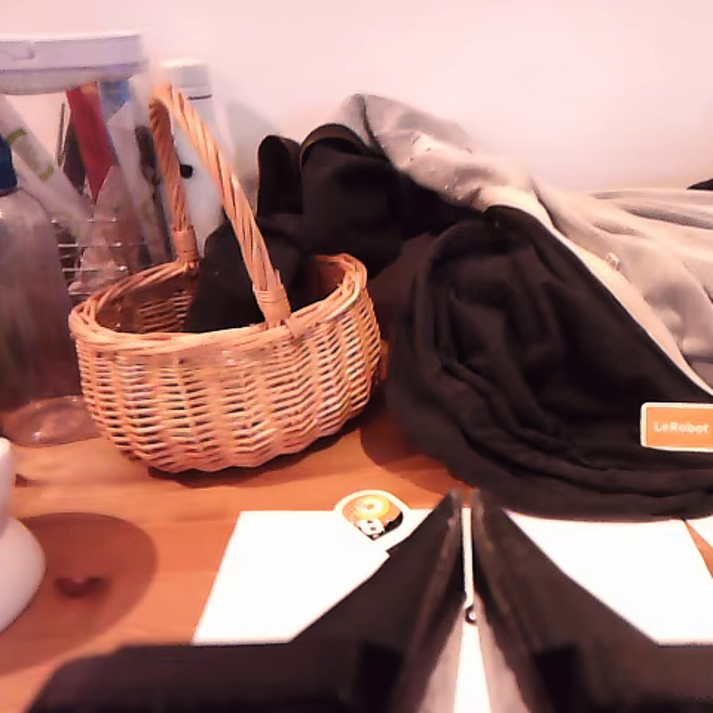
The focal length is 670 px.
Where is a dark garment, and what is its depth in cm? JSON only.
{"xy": [525, 372], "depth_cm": 49.6}
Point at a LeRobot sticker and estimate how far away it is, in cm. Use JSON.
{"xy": [673, 427], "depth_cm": 51.7}
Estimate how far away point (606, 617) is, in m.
0.085
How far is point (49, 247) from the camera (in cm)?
52.5
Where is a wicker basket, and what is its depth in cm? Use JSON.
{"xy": [247, 394], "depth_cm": 45.8}
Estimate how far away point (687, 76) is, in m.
0.682
